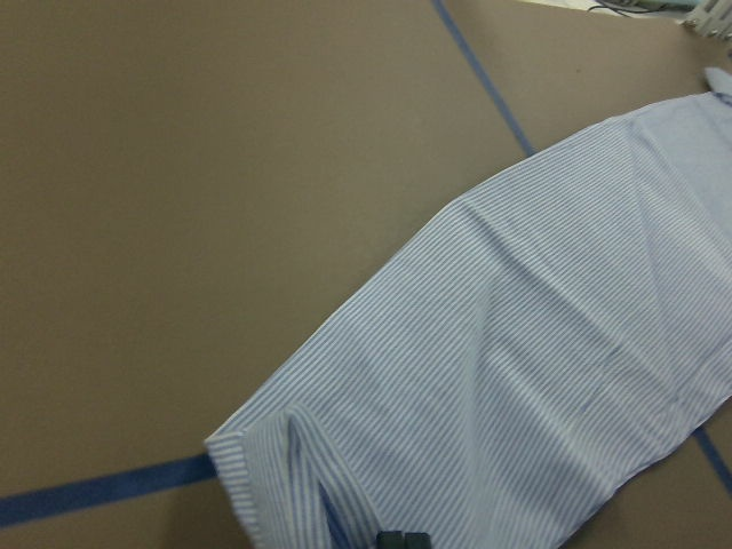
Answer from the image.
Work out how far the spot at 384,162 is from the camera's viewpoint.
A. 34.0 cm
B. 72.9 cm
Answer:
A
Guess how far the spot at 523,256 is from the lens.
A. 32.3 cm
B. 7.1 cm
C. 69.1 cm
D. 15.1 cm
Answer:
A
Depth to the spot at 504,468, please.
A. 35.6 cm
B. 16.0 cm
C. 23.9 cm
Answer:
C
